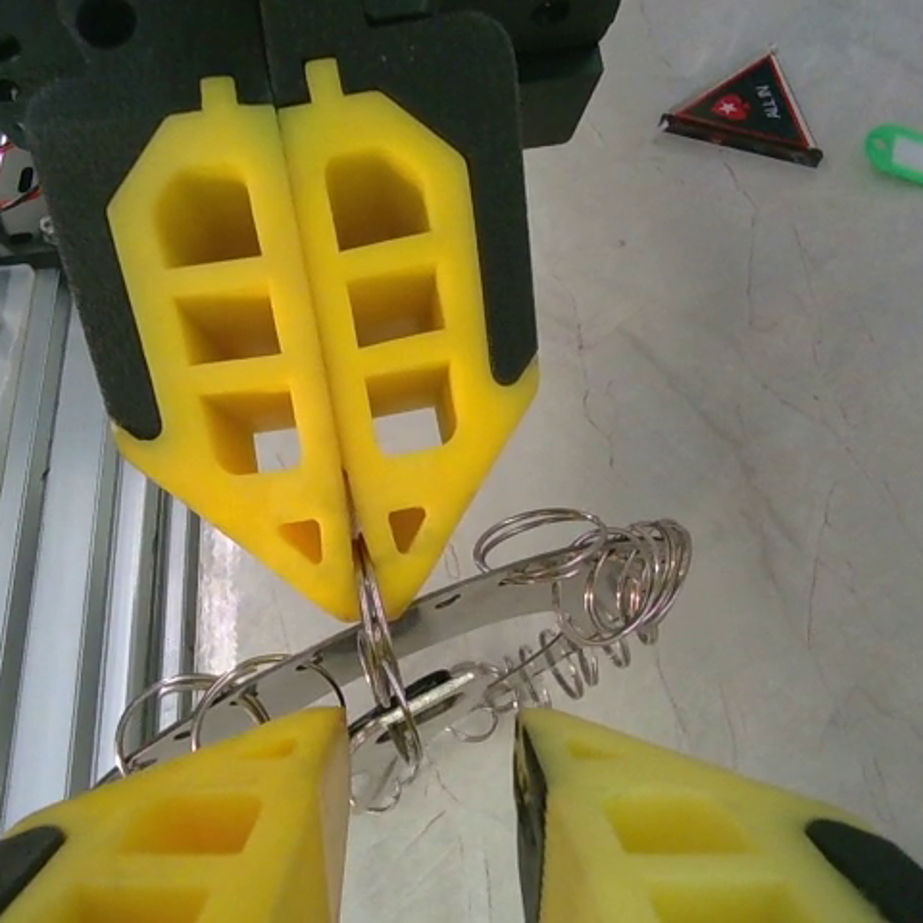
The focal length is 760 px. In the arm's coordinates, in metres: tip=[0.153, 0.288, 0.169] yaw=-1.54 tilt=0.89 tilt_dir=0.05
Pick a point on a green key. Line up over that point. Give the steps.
Green key: pixel (920, 150)
Where the gripper would land: (446, 789)
Offset right in the picture ≈ 0.204 m
Offset up in the picture ≈ 0.241 m
Picture right, in the arm's axes = (cos(yaw), sin(yaw)) = (cos(-1.54), sin(-1.54)) = (0.031, -1.000)
Picture up, in the arm's axes = (-sin(yaw), cos(yaw)) = (1.000, 0.031)
Move = offset right × picture right + offset up × picture up = 0.204 × (0.031, -1.000) + 0.241 × (1.000, 0.031) = (0.247, -0.197) m
Target = tip + move = (0.153, 0.288) + (0.247, -0.197) = (0.400, 0.091) m
Length of the move = √(0.247² + (-0.197)²) = 0.316 m
Lined up before moving (within 0.02 m)? 0.316 ≥ 0.02, so no
